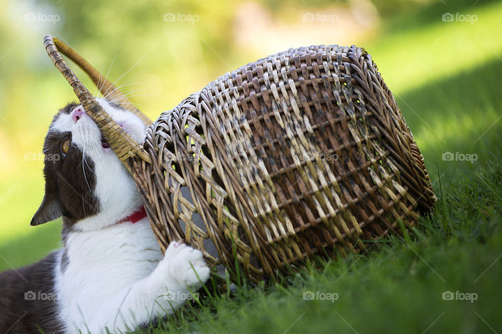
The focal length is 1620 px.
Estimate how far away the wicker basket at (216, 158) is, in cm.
144.2
